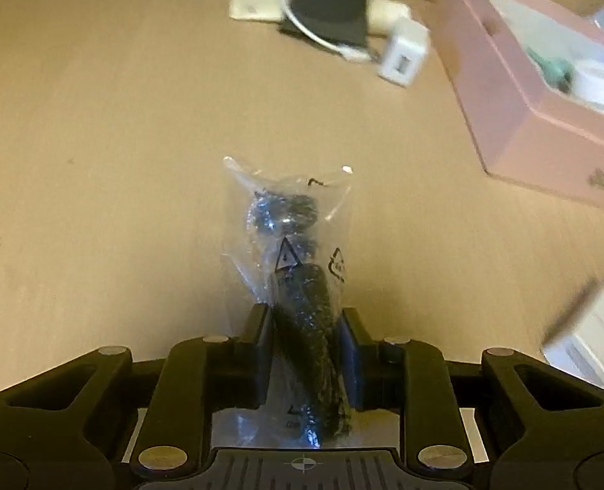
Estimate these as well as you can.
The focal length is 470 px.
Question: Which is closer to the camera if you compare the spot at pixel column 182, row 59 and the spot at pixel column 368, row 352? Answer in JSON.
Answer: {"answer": "spot at pixel column 368, row 352"}

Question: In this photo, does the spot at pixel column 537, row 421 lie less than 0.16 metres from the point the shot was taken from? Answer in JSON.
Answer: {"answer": true}

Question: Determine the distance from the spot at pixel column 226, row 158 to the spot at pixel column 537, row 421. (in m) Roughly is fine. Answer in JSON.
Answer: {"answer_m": 0.19}

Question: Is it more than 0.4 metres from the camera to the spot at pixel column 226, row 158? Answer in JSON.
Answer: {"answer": false}

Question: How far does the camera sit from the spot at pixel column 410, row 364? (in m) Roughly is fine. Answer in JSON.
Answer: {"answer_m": 0.09}

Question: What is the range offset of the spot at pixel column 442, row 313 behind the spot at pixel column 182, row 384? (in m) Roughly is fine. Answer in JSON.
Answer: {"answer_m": 0.13}

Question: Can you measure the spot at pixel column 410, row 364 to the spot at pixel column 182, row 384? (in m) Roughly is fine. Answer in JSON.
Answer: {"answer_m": 0.05}

